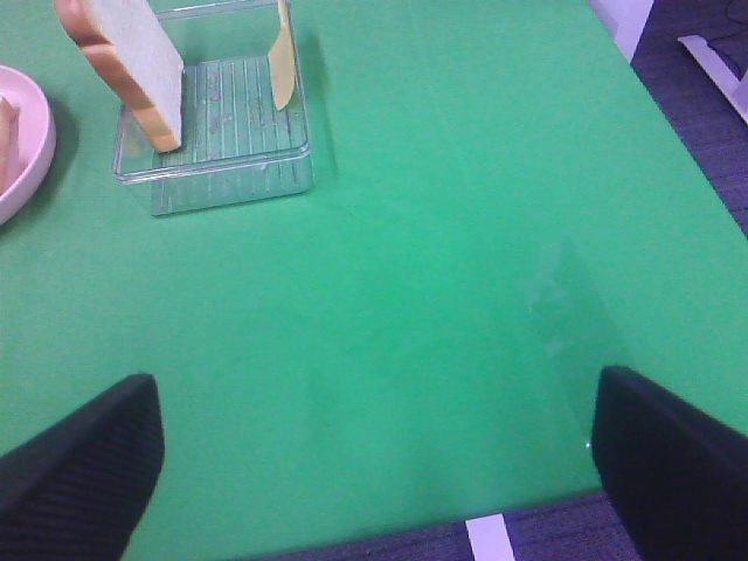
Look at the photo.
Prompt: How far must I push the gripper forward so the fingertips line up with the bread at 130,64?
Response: The axial distance from the jaws to the bread at 130,64 is 32.3 cm.

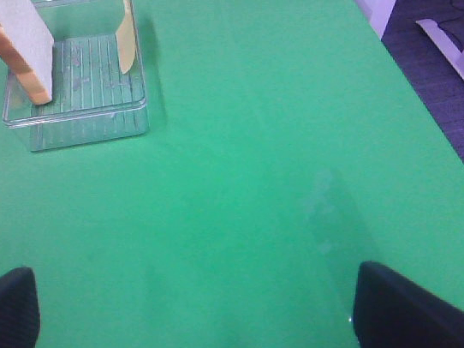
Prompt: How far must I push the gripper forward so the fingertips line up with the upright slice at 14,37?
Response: The axial distance from the jaws to the upright slice at 14,37 is 32.7 cm.

